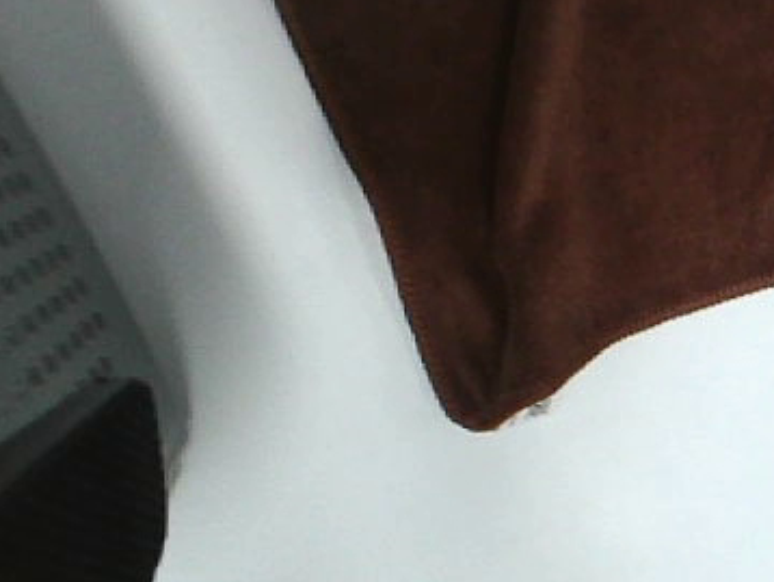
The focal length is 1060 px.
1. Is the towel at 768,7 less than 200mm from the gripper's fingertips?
No
